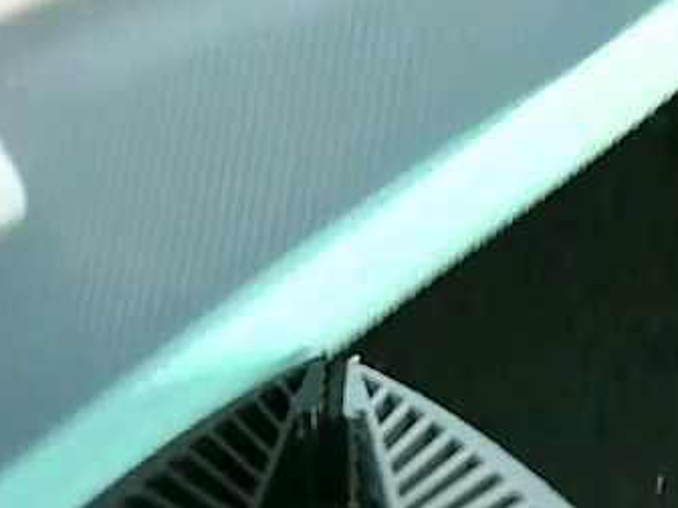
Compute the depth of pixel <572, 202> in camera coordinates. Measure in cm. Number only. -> 14.3
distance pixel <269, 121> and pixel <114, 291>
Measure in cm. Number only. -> 3.8
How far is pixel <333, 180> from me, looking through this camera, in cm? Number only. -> 15.0
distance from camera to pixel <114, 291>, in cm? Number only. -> 15.2
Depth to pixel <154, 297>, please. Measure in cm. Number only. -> 15.2
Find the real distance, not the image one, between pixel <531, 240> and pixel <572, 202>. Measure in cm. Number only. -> 0.9
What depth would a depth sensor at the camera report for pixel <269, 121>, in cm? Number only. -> 15.2
